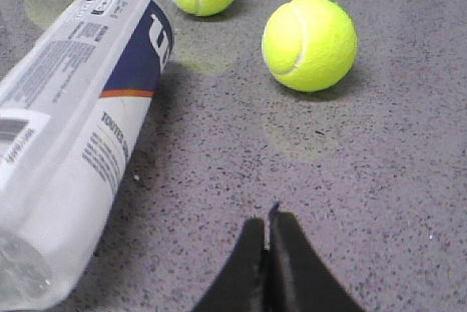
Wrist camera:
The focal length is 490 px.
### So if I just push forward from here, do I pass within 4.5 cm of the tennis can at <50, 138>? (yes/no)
no

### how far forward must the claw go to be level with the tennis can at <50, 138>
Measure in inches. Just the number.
4

